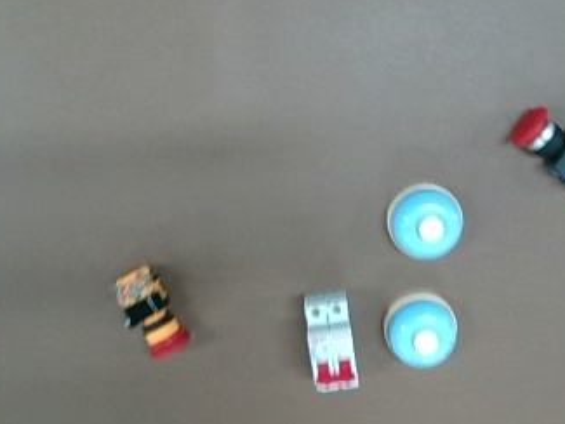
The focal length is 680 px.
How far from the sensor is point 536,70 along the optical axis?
0.55 metres

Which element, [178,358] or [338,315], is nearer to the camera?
[338,315]

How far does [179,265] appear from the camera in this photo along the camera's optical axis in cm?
59.7

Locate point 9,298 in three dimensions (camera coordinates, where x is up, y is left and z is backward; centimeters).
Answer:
(-7.7, 24.3, -61.0)

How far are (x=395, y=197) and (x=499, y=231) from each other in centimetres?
9.7

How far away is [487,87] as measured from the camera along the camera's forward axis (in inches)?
21.85

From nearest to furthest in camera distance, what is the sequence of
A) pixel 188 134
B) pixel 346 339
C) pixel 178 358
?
pixel 346 339 → pixel 188 134 → pixel 178 358

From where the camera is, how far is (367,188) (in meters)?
0.58

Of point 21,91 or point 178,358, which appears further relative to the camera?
point 178,358

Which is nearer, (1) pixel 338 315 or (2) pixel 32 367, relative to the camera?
(1) pixel 338 315

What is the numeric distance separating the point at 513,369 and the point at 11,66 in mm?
511

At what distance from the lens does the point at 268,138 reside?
57.2cm

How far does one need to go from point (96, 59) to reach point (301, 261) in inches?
9.55

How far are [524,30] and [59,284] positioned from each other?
454 millimetres

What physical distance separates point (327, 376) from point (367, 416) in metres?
0.10

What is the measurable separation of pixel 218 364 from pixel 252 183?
16.9 centimetres

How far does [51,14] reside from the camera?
0.56 m

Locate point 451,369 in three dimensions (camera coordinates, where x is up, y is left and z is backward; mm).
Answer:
(-143, -154, -603)

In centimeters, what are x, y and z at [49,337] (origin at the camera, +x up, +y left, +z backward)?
(-11.4, 21.0, -61.6)

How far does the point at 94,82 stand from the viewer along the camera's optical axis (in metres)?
0.57

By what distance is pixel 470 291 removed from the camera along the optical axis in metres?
0.59

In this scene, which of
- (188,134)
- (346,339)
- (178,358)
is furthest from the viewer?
(178,358)

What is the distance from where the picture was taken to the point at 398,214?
0.55 metres
